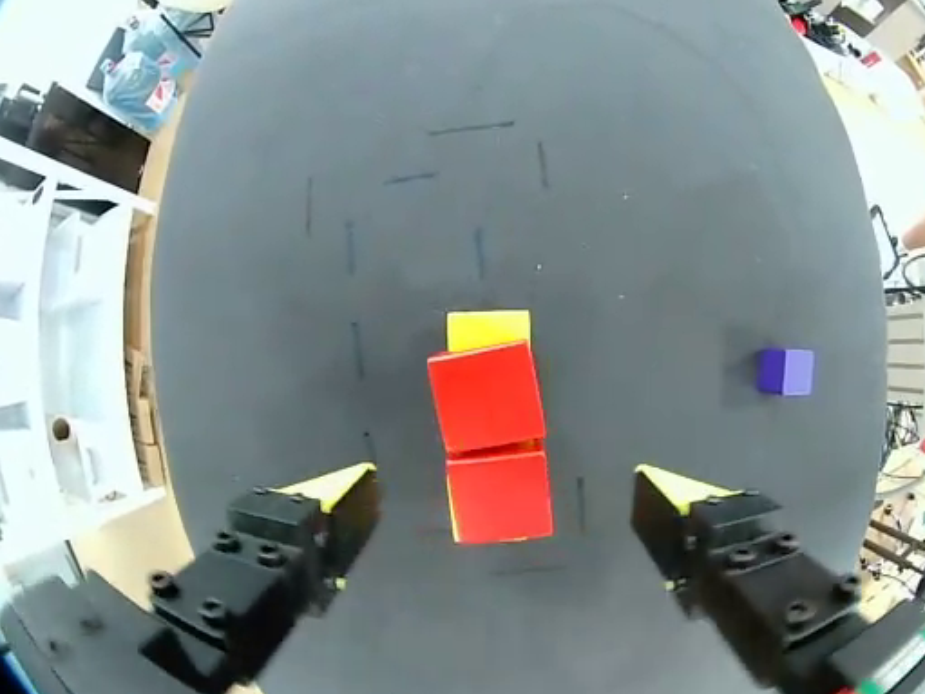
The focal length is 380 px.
**If the red cube seen at (487, 395) were exchanged with the purple cube seen at (784, 368), would the red cube seen at (487, 395) have to travel leftward in the camera's view?**
no

**If the arm drove the camera straight at either of the red cube seen at (487, 395) or the purple cube seen at (784, 368) at the same speed, which would leave less time to stop before impact?**
the red cube

**Scanning the picture right to left like Arabic text, which would you reach first, the purple cube seen at (784, 368) or the red cube seen at (487, 395)?**
the purple cube

